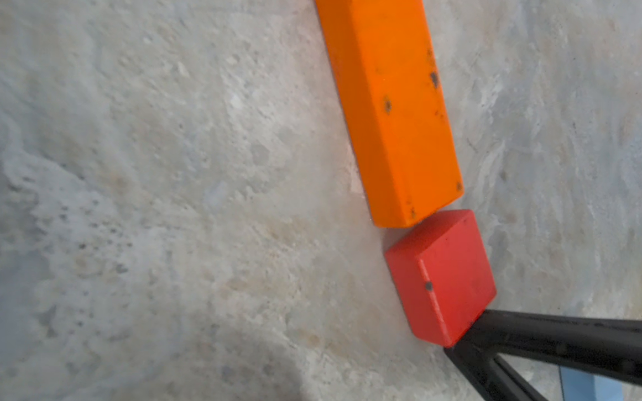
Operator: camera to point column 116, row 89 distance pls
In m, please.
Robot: Approximately 0.078 m
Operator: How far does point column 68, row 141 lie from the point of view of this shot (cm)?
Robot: Approximately 7.3 cm
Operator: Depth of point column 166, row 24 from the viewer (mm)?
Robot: Approximately 85 mm
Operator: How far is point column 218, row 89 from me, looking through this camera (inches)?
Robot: Approximately 3.6 in
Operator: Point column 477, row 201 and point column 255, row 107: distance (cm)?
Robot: Approximately 9.6 cm
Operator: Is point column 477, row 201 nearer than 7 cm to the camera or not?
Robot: Nope
